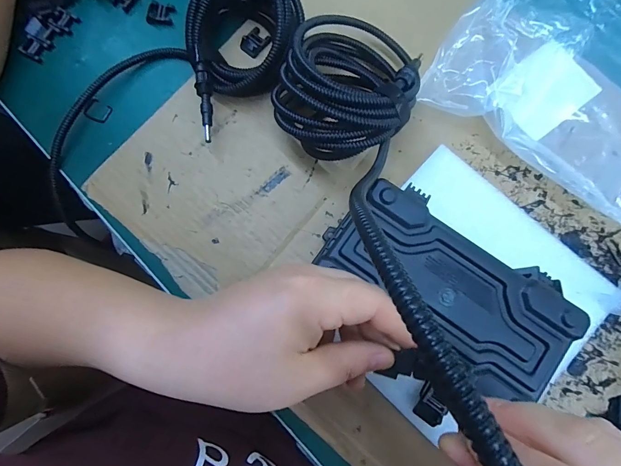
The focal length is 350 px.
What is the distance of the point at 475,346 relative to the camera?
219 millimetres

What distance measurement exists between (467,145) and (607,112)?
13.6 cm

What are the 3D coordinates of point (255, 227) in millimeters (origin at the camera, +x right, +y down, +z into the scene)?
(-51, -5, 327)

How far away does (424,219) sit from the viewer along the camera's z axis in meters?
0.232

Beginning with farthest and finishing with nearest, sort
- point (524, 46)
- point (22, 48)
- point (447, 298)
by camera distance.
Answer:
point (22, 48) → point (524, 46) → point (447, 298)

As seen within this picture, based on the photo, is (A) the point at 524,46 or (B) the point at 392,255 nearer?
(B) the point at 392,255

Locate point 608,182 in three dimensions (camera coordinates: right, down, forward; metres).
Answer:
(0.268, -0.045, 0.314)

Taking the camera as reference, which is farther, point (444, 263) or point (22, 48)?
point (22, 48)

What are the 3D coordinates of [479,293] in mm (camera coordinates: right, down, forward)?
(108, 38, 224)

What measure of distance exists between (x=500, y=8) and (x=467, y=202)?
0.582 ft

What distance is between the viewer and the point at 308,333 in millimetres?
162

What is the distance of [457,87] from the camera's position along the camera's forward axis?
1.030 ft

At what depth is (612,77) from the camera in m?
0.337

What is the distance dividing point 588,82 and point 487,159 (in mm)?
126

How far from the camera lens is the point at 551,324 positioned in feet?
0.714

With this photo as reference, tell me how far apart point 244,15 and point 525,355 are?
386mm

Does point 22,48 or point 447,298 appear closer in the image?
point 447,298

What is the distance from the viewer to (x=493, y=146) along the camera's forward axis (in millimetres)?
334

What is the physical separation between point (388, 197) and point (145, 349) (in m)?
0.166

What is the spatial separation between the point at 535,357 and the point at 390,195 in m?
0.134

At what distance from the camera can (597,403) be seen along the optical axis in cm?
29.2

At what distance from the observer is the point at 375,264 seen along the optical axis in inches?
8.99

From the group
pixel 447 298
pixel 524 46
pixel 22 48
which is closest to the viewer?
pixel 447 298
